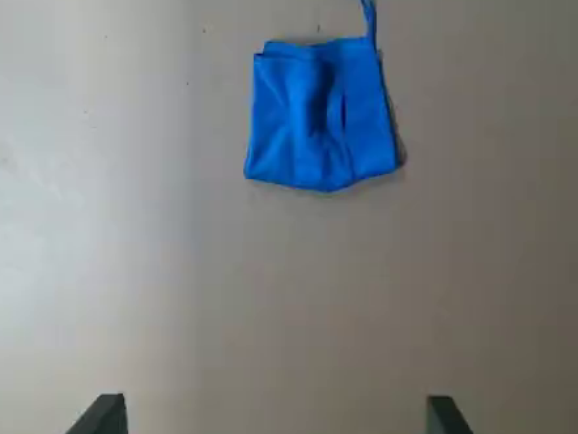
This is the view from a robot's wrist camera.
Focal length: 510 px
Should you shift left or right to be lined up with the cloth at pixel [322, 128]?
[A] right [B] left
A
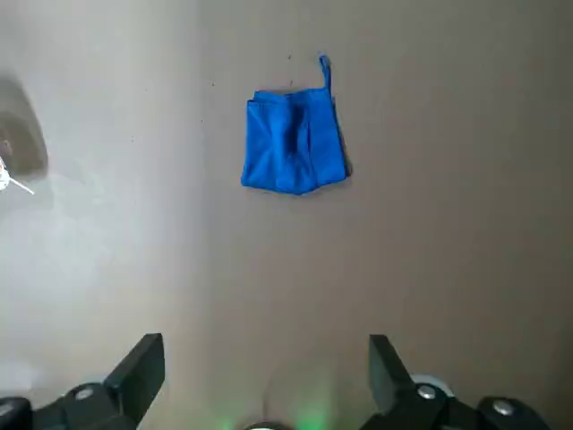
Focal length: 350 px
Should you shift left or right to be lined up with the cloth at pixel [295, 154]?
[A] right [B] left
A
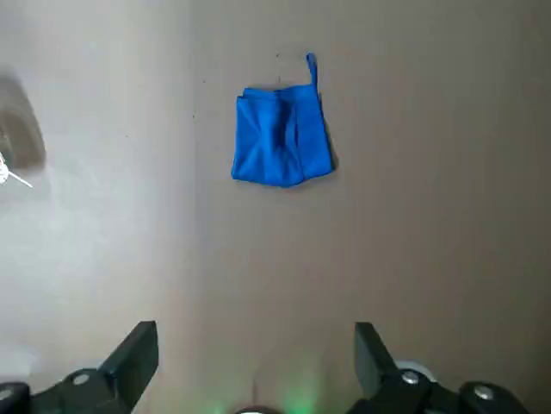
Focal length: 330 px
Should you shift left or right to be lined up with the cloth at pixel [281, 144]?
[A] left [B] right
B
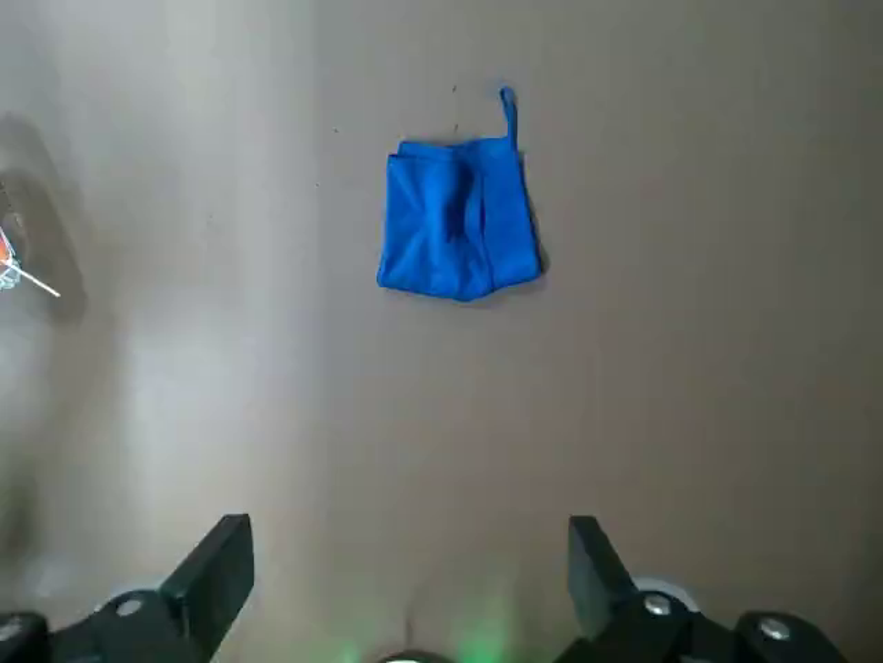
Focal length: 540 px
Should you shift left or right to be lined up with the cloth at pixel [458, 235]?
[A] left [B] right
B
